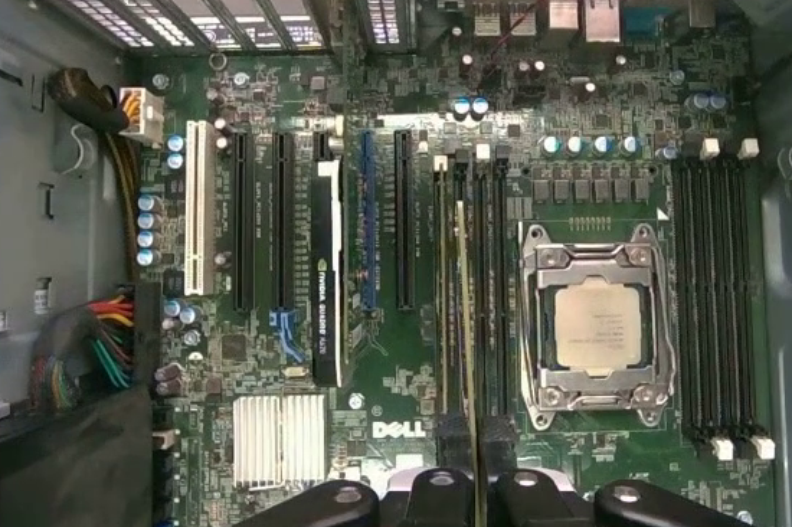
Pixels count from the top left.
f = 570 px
Query: How wide is the processor @ (596, 327) from the gripper's point of view? Roughly is fine.
Result: 44mm
Query: Depth of the motherboard @ (583, 85) from the viewer? Roughly is fine.
Result: 295mm
Query: depth of the processor @ (596, 327)
Roughly is fine.
Result: 284mm
